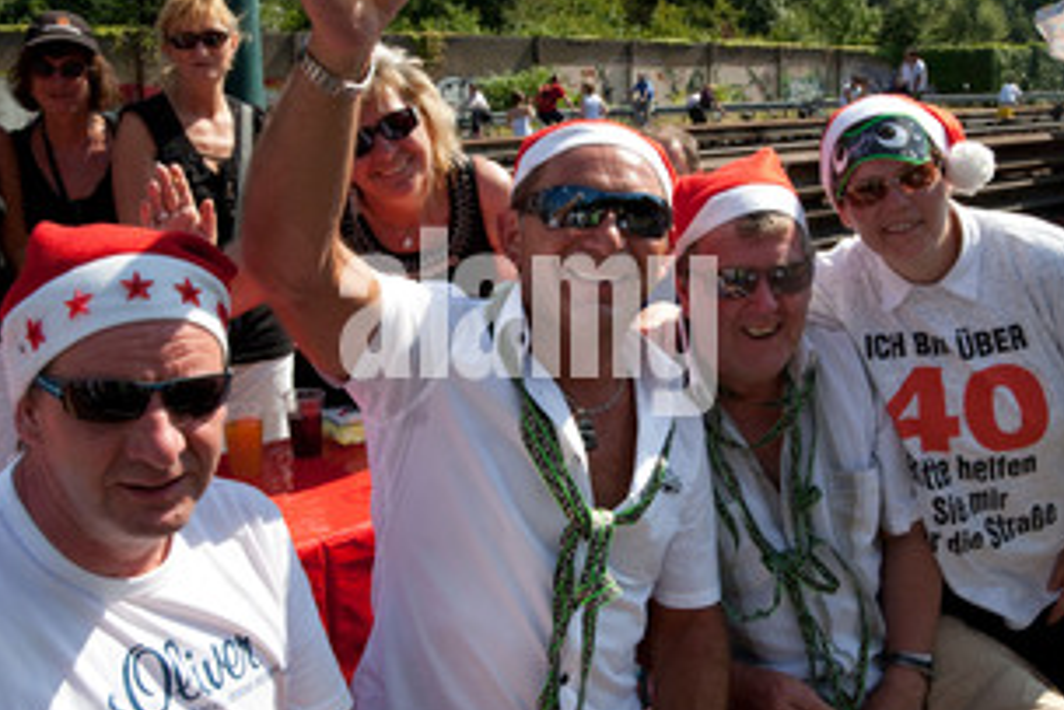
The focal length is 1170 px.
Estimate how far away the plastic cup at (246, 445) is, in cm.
311.9
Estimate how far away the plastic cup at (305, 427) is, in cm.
326.2
